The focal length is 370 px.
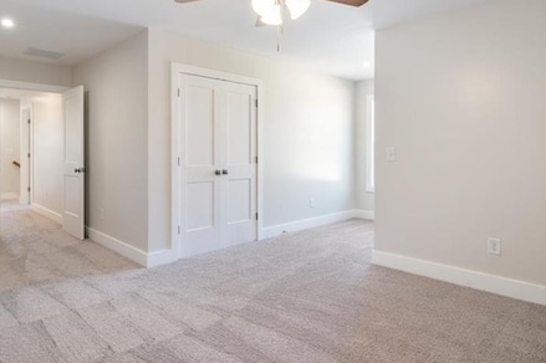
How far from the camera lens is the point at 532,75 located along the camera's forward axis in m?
2.98

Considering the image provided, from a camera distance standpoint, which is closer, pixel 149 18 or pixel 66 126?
pixel 149 18

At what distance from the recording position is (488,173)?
3232 mm

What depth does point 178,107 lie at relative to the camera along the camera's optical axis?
3785mm

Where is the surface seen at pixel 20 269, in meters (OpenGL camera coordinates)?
(-2.46, -0.85, -3.48)

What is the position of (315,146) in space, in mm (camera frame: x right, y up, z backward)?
(607, 538, -5613)

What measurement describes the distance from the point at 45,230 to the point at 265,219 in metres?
3.14

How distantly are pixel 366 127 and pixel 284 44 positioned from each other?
2.63 metres

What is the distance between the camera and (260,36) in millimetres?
3889

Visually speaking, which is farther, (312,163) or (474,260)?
(312,163)

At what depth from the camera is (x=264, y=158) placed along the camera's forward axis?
4.82m

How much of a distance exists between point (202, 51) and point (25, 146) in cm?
571

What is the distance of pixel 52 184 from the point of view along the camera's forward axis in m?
5.84

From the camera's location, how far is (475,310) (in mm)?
2914

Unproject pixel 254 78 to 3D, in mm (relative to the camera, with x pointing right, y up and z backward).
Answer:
(-244, 1285, -4582)

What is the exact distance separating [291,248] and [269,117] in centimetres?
167

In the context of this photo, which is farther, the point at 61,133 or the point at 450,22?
the point at 61,133

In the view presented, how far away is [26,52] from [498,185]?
515cm

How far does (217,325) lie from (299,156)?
3.19 metres

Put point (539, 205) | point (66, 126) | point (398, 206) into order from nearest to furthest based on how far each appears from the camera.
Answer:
point (539, 205) < point (398, 206) < point (66, 126)

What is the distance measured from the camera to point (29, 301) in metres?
2.76

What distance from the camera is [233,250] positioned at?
4295 millimetres

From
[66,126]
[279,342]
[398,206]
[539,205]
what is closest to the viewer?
[279,342]
